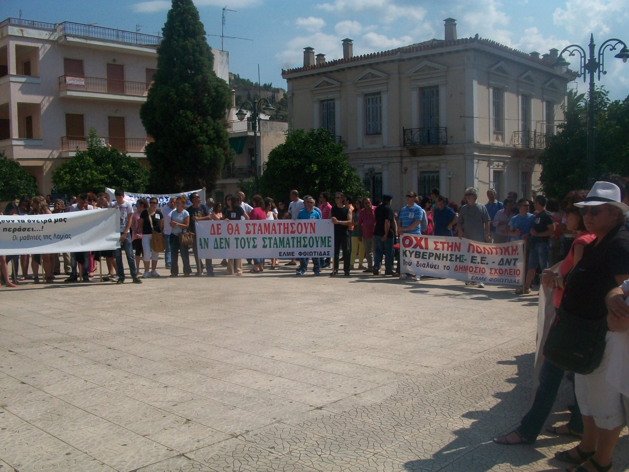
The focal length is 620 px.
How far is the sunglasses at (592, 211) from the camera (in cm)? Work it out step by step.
Edge pixels: (579, 212), (601, 210)
Actual size ≈ 12.9 cm
Apparent size = √((601 − 579)² + (212 − 210)²) = 22 px
Depth = focal length × actual size / apparent size = 620 × 12.9 / 22 = 363.5 cm
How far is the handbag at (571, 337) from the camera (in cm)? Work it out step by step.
Edge pixels: (581, 317), (569, 371)
Actual size ≈ 31.4 cm
Apparent size = √((581 − 569)² + (371 − 317)²) = 55 px
Depth = focal length × actual size / apparent size = 620 × 31.4 / 55 = 354.0 cm
